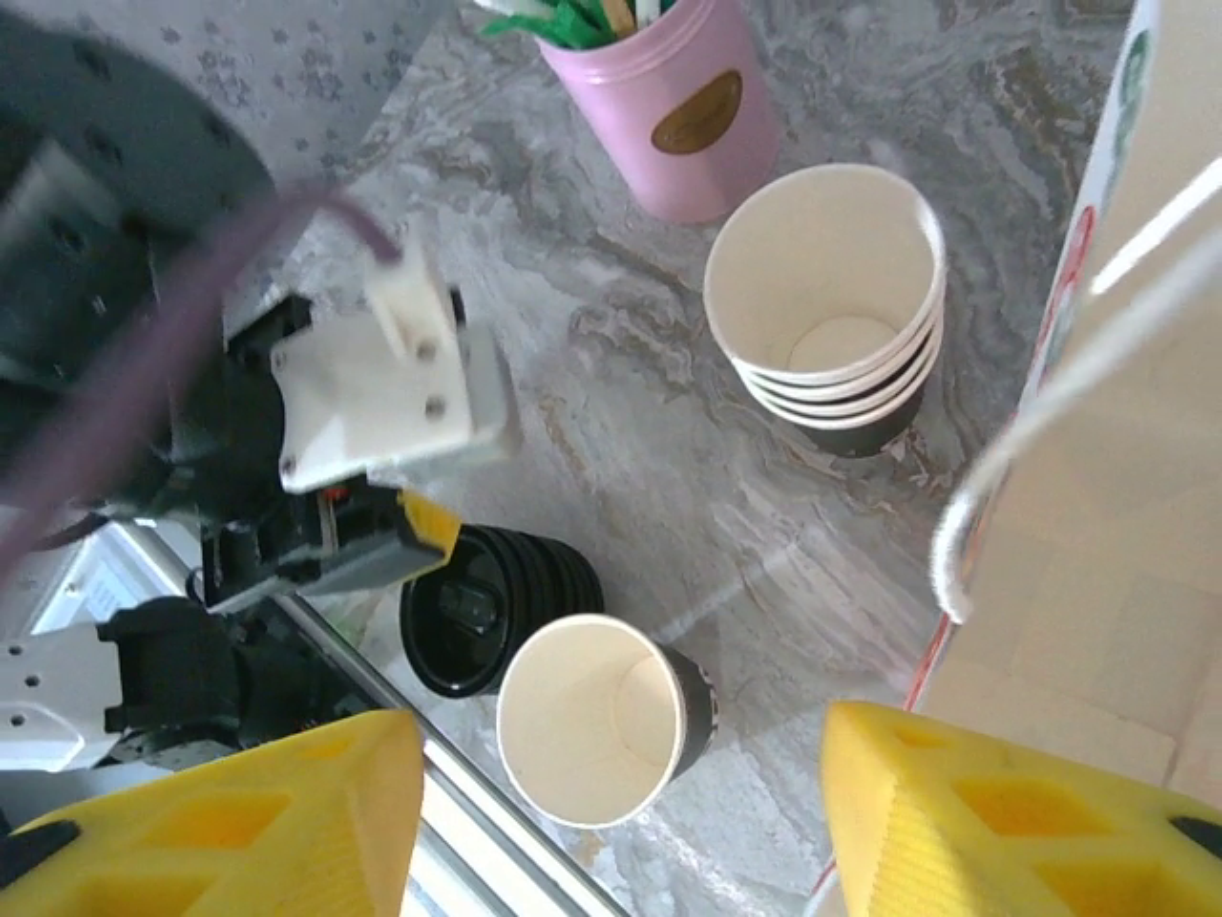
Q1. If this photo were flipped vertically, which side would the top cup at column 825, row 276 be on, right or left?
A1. right

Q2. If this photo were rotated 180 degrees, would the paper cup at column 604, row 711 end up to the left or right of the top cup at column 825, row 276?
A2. right

